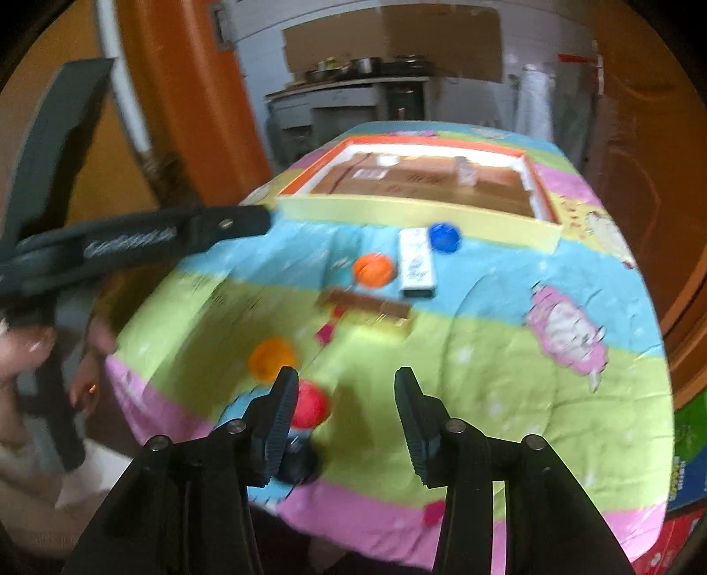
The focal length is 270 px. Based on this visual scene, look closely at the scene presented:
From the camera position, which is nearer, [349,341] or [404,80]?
[349,341]

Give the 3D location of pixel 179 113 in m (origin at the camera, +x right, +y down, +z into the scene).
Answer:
(-0.219, -0.245, 0.239)

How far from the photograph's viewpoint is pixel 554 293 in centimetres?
17.8

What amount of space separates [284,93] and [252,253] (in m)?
1.960

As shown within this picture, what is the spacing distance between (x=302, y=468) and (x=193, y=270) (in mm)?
248

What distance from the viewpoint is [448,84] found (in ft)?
4.683

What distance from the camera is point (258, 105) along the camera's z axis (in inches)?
84.33

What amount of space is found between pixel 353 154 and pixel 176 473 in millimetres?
490

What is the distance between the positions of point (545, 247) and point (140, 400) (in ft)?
1.269

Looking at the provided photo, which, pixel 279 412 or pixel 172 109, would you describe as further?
pixel 172 109

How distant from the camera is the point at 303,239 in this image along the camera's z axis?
0.273 meters

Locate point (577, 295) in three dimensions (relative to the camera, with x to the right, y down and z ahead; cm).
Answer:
(19.5, -0.6, 17.2)

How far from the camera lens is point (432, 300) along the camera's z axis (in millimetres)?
195

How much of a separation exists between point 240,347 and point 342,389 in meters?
0.087

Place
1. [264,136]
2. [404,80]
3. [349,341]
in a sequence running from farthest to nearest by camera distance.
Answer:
[264,136]
[404,80]
[349,341]

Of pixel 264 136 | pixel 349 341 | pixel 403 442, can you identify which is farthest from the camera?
pixel 264 136

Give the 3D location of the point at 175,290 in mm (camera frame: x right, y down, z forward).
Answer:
(-190, -13, 257)

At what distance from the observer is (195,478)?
6.3cm

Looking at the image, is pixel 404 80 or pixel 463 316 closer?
pixel 463 316

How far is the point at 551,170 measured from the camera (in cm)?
34.2

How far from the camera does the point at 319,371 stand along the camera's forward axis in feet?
0.568

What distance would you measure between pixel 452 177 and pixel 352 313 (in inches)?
10.01

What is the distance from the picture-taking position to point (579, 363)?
0.137m
